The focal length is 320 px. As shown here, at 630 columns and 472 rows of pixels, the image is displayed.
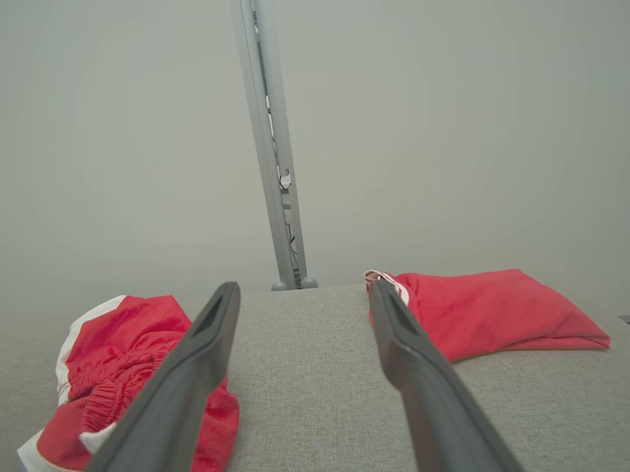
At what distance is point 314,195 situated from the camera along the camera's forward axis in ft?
2.387

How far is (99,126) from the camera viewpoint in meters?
0.665

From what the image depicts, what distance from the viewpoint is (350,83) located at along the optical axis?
0.643 m

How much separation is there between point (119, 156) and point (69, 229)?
23.8 cm

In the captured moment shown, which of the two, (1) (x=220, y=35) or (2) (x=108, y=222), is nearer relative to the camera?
(1) (x=220, y=35)

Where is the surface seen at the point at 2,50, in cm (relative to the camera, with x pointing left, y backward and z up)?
(64.5, -60.8, 38.6)

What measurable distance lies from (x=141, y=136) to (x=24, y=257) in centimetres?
46.6

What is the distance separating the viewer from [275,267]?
0.781 m

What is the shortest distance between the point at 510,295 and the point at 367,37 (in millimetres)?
518

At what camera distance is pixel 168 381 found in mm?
69

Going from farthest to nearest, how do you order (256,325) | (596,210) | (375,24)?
1. (596,210)
2. (375,24)
3. (256,325)

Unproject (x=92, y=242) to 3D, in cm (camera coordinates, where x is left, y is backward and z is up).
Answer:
(54.1, -76.0, -1.7)

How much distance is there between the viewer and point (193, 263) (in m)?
0.778

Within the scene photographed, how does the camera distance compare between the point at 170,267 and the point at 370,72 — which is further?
the point at 170,267

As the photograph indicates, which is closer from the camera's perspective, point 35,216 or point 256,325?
point 256,325

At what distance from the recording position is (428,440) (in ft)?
0.206

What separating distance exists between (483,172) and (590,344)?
462 millimetres

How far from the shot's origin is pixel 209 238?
2.475 ft

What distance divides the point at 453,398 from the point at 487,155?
0.728 m

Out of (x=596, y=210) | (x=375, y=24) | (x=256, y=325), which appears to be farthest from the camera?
(x=596, y=210)

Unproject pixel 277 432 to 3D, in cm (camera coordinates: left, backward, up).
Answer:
(2.9, -24.5, -15.0)

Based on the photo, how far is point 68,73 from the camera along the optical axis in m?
0.628

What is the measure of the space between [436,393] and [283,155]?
668 millimetres
